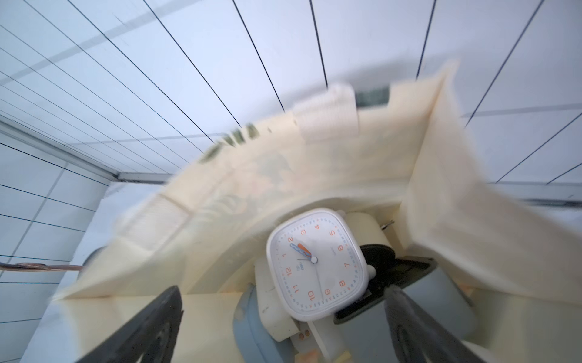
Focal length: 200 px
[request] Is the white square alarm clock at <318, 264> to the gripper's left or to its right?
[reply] Right.
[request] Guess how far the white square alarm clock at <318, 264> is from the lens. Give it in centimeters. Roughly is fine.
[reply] 18 cm from the camera.
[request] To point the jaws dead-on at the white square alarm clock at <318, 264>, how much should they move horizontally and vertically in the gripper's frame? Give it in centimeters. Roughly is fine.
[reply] Shift 3 cm right and 6 cm down.
